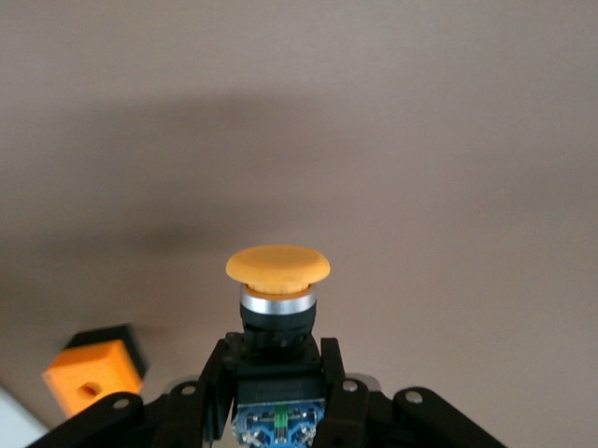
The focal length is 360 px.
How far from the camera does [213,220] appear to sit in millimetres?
404

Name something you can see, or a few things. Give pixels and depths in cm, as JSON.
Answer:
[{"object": "button", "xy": [277, 297], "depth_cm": 13.3}]

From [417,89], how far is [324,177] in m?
0.128

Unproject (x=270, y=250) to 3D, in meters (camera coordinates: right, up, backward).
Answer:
(-0.013, -0.011, -0.152)

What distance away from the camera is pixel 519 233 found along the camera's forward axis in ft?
1.398

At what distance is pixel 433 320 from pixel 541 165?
225mm

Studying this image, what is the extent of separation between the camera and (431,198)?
0.404m

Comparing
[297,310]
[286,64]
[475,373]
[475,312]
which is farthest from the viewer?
[475,373]

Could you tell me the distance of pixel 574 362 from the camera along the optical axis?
511mm

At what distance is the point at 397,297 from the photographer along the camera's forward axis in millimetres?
455

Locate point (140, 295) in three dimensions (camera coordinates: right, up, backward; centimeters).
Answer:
(-19.5, -8.5, -43.8)

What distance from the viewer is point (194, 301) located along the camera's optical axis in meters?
0.445

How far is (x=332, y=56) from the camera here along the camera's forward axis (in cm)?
34.4

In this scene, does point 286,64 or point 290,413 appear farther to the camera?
point 286,64

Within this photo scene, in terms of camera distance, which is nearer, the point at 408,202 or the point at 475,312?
the point at 408,202

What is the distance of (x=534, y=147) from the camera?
0.385m

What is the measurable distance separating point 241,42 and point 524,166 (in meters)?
0.325

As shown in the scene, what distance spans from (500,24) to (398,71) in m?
0.102
